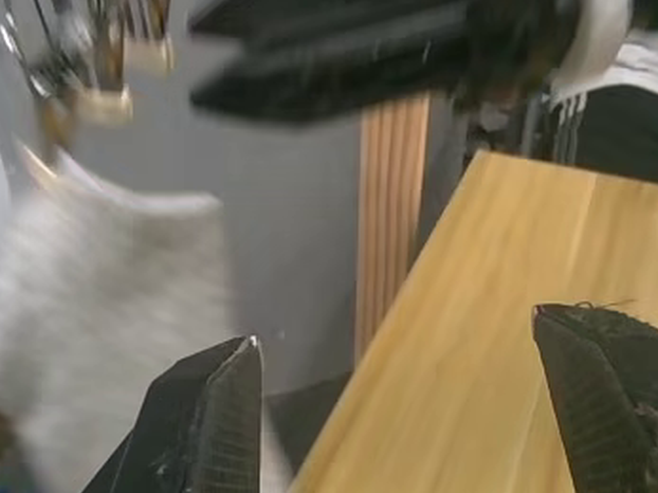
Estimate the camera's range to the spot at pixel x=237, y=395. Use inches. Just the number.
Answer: 3.6
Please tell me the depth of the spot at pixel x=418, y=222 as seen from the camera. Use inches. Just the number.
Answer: 22.7
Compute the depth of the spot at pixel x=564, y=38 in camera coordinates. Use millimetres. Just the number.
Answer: 199
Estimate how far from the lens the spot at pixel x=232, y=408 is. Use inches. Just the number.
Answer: 3.4
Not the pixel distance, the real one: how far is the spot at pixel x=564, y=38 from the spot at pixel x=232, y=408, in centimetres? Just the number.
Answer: 15.4
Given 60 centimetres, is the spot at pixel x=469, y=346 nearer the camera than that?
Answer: yes
